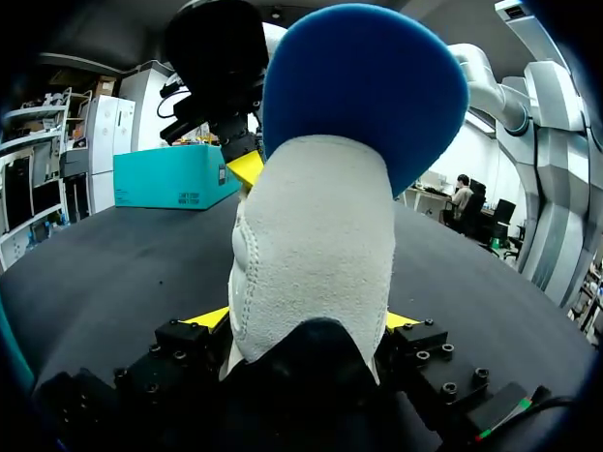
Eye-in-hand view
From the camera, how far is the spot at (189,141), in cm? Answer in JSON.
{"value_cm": 282.1}
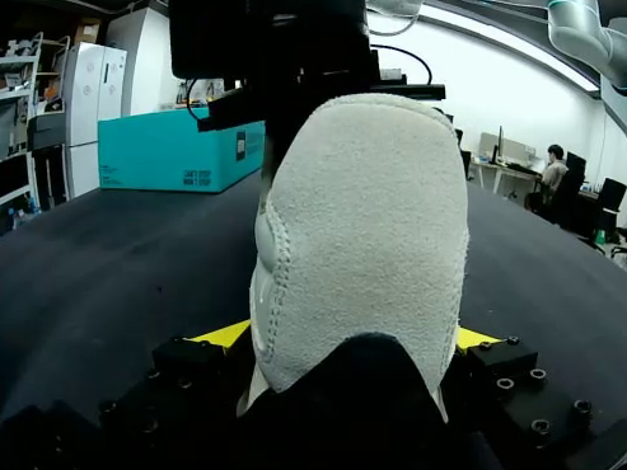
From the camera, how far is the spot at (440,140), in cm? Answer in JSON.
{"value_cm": 5.8}
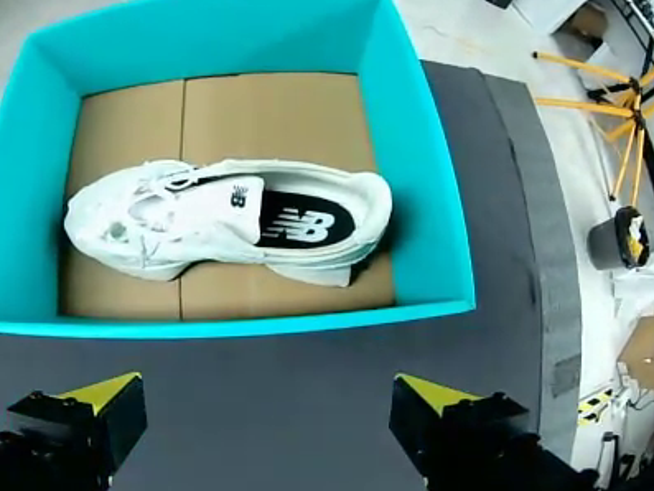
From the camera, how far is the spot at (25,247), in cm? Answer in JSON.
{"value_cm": 23.2}
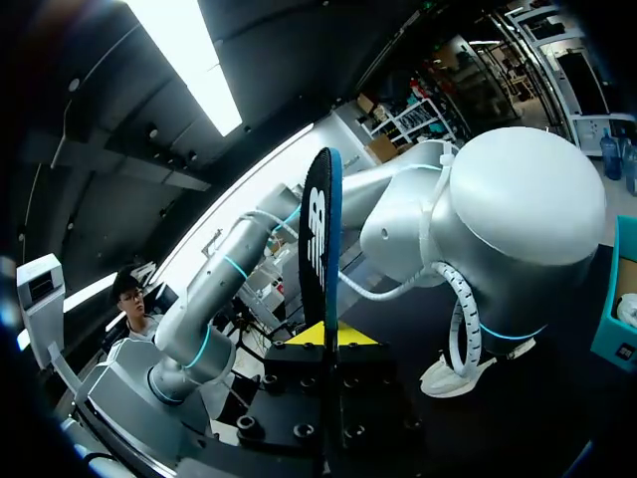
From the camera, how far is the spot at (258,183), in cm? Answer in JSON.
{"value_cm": 445.1}
